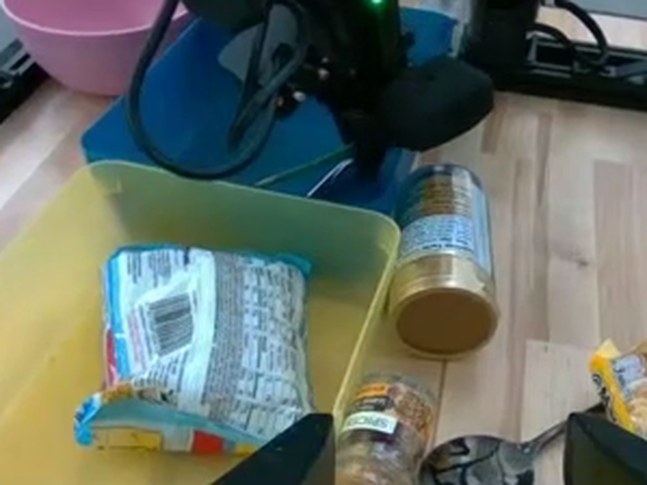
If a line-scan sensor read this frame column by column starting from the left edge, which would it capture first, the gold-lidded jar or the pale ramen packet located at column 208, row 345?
the pale ramen packet

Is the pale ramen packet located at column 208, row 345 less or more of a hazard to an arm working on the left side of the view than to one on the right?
more

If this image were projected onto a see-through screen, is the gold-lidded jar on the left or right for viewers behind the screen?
left

